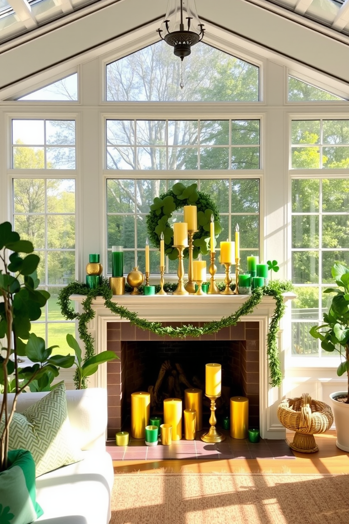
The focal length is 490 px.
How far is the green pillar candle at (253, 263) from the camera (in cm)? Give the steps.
Edges: (252, 255), (252, 271)
Actual size ≈ 14.0 cm
Size in pixels = 271 − 255 = 16 px
Depth = focal length × actual size / size in pixels = 490 × 14.0 / 16 = 428.8 cm
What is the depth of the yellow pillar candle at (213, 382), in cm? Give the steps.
Edges: (213, 363), (213, 397)
Actual size ≈ 29.3 cm
Size in pixels = 397 − 363 = 34 px
Depth = focal length × actual size / size in pixels = 490 × 29.3 / 34 = 422.3 cm
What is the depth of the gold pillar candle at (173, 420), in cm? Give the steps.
Edges: (173, 398), (173, 440)
Actual size ≈ 36.3 cm
Size in pixels = 440 − 398 = 42 px
Depth = focal length × actual size / size in pixels = 490 × 36.3 / 42 = 423.5 cm
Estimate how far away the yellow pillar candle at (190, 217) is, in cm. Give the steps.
Edges: (190, 205), (190, 231)
Actual size ≈ 22.5 cm
Size in pixels = 231 − 205 = 26 px
Depth = focal length × actual size / size in pixels = 490 × 22.5 / 26 = 424.0 cm
